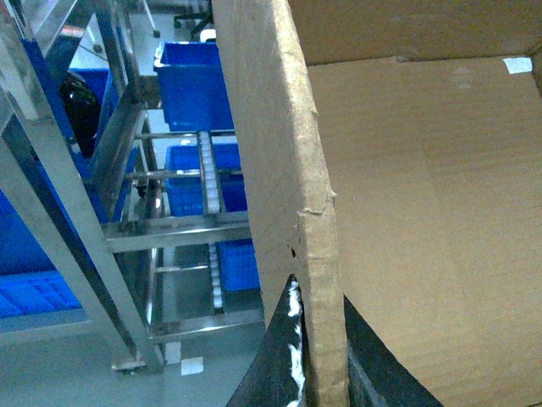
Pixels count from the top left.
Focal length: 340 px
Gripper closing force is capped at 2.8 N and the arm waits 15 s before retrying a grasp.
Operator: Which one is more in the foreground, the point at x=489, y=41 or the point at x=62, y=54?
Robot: the point at x=489, y=41
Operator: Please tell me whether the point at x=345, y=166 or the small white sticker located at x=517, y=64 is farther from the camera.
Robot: the small white sticker located at x=517, y=64
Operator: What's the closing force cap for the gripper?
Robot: 2.8 N
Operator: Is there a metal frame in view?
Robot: Yes, there's a silver metal frame on the left side.
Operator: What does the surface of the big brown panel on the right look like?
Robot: It's mostly plain and smooth, with a faint crease line running across near the top.
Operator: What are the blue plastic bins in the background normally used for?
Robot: They're normally used for storing or carrying parts and other items.
